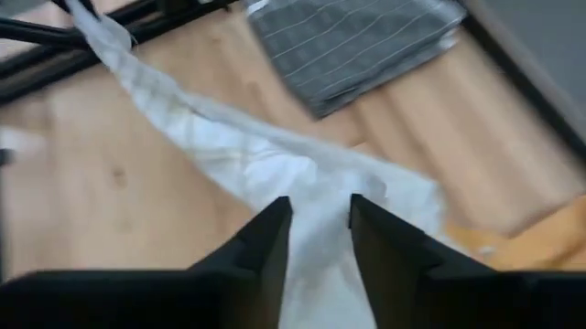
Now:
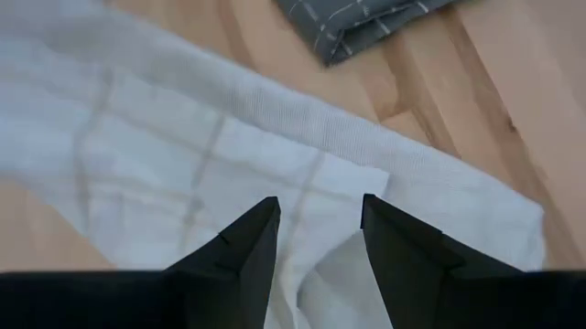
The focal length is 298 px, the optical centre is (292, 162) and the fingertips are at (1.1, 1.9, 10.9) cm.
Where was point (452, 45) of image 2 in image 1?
[385, 105]
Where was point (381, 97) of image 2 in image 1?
[349, 135]
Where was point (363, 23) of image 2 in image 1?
[335, 96]
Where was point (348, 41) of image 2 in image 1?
[327, 106]
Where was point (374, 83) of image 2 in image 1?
[344, 127]
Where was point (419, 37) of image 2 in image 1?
[367, 102]
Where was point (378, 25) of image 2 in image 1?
[343, 97]
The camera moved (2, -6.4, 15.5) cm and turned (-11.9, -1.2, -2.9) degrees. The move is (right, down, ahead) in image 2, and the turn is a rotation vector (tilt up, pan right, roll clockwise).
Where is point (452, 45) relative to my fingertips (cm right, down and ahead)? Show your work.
In image 1: (385, 105)
Lens distortion: small
With the camera's turn undone = (385, 105) rotated by (11.9, 1.2, 2.9) degrees = (403, 42)
Parallax in x = 403 - 452 = -49 px
Pixels from centre = 403 - 292 = 111 px
Depth = (focal length · move right - pixels from centre · move ahead) / parallax = (298 · 2 - 111 · 15.5) / (-49) = (596 - 1720.5) / (-49) = -1124.5 / (-49) = 22.9 cm
Right of the camera ≈ 12.5 cm
Down from the camera ≈ -9.2 cm
Offset = (right, down, depth) - fingertips = (12.5, -9.2, 22.9) - (1.1, 1.9, 10.9) = (11.4, -11.1, 12.0) cm
If I closed now, would that point be between the fingertips? no
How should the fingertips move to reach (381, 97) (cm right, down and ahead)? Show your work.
In image 1: (349, 135)
Lens distortion: small
With the camera's turn undone = (349, 135) rotated by (11.9, 1.2, 2.9) degrees = (361, 73)
Parallax in y = 73 - 97 = -24 px
Pixels from centre = 73 - 162 = -89 px
Depth = (focal length · move down - pixels from centre · move ahead) / parallax = (298 · (-6.4) - (-89) · 15.5) / (-24) = (-1907.2 - (-1379.5)) / (-24) = -527.7 / (-24) = 22.0 cm
Right of the camera = (x - centre x) · depth / focal length = (381 - 292) · 22.0 / 298 = 6.6 cm
Down from the camera = (y - centre y) · depth / focal length = (97 - 162) · 22.0 / 298 = -4.8 cm
Offset = (right, down, depth) - fingertips = (6.6, -4.8, 22.0) - (1.1, 1.9, 10.9) = (5.5, -6.7, 11.1) cm
If I closed now, would that point be between the fingertips? no
